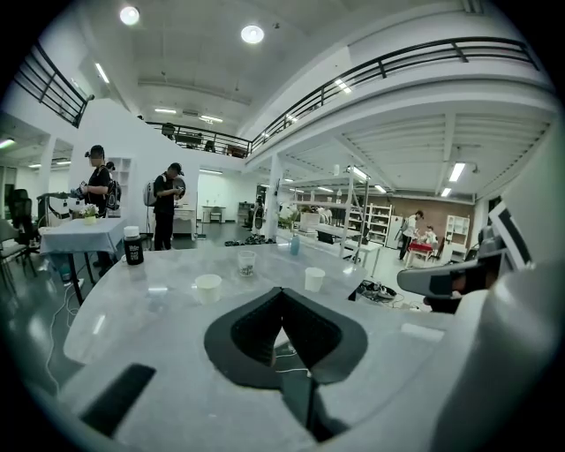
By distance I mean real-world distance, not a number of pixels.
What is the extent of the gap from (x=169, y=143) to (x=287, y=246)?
3.842 metres

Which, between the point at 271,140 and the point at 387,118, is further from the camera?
the point at 271,140

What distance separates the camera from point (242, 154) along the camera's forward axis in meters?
5.081

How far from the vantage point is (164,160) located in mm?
2426

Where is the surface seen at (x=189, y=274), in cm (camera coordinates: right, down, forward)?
(-36.5, 20.3, 44.2)

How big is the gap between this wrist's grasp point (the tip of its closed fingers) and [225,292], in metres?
0.377

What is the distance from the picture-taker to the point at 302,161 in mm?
4221

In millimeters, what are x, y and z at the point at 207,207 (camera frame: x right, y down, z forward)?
(-2881, -598, 4752)

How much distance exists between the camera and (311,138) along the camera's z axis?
2.254m

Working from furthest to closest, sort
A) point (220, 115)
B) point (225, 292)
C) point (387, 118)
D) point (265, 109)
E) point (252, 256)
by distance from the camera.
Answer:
point (220, 115)
point (265, 109)
point (387, 118)
point (252, 256)
point (225, 292)

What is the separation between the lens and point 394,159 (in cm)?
267.6

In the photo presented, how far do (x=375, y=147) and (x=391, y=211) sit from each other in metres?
3.689

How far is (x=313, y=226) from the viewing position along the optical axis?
2295 millimetres

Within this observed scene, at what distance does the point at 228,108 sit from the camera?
4.726m

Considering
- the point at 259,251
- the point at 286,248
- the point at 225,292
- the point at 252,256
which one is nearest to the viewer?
the point at 225,292

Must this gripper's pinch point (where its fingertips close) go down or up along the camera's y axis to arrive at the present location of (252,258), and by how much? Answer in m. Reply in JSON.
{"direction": "down", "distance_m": 0.085}

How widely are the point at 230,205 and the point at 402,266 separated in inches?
252.18

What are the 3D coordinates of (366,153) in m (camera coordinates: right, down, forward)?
(2.128, -1.753, 2.817)

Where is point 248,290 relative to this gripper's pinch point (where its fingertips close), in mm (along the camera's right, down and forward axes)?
(-124, 178, 310)

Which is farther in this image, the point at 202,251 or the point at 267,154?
the point at 267,154

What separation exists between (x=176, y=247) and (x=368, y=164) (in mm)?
5029

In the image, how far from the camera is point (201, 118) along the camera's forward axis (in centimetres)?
461.2

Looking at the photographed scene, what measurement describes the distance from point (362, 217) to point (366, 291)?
1207mm

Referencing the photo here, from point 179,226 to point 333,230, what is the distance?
3.369 metres

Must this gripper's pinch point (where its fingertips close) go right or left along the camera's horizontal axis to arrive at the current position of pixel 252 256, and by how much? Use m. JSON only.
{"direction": "left", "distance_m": 0.135}

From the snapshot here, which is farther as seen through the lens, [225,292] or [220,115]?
[220,115]

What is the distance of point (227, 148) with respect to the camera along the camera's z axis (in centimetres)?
463.8
